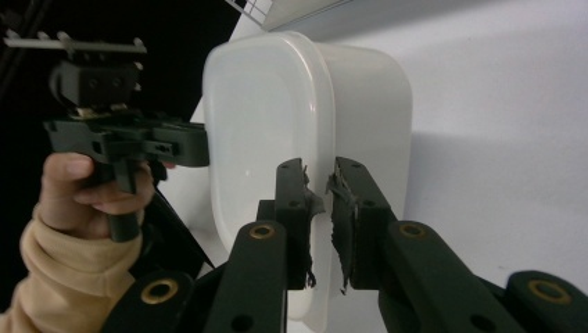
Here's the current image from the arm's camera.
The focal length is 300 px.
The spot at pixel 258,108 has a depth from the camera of one hundred fifty-eight millimetres.
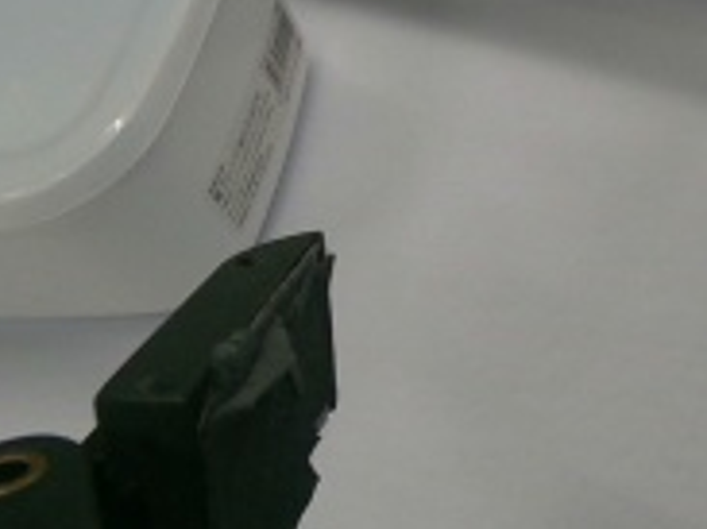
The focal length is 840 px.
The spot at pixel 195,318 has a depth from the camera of eighty-five millimetres.
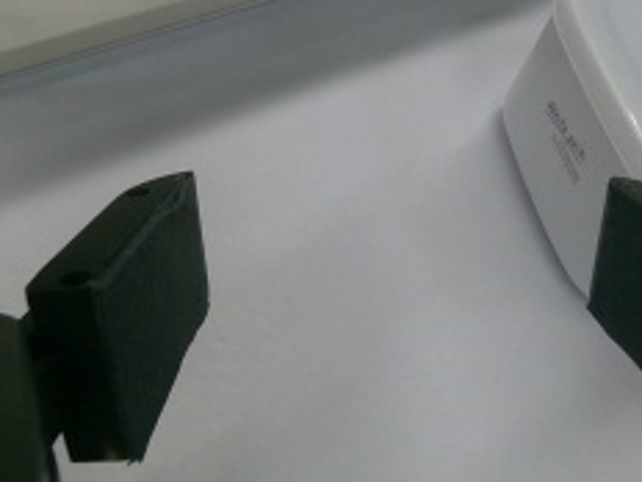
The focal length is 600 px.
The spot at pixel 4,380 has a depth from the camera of sixty-seven millimetres.
